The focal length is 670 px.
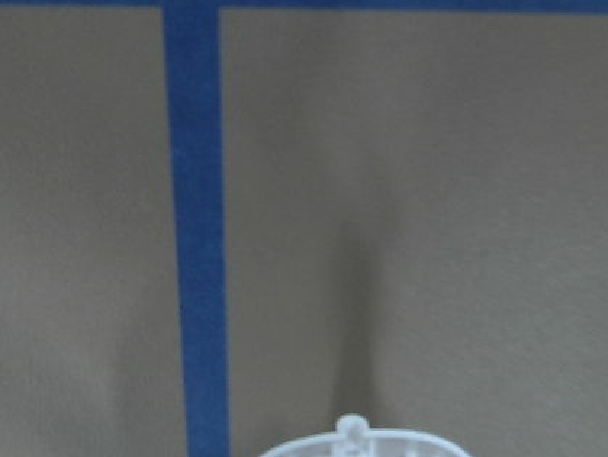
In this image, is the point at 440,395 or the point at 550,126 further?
the point at 440,395

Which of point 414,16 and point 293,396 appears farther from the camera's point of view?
point 293,396

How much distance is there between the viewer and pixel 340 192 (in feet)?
0.496

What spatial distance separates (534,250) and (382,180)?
0.136 feet

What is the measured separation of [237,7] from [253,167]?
0.033m

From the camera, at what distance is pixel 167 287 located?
0.157 meters

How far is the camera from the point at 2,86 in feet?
0.465

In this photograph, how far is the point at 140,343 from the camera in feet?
0.529

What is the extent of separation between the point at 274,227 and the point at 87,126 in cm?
4.5

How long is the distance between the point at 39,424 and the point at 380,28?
125mm

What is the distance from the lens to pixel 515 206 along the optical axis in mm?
156

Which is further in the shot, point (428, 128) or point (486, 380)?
point (486, 380)

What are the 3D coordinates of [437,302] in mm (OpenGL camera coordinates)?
(32, -18, -162)

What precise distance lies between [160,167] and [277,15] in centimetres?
4.1

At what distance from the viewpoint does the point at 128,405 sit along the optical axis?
167 mm

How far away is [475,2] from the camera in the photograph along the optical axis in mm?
141

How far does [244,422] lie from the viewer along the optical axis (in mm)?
170

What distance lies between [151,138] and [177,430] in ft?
0.243

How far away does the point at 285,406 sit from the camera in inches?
6.65

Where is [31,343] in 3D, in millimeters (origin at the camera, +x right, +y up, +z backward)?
(-65, -27, -160)

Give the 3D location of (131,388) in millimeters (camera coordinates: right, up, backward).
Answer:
(-43, -39, -165)
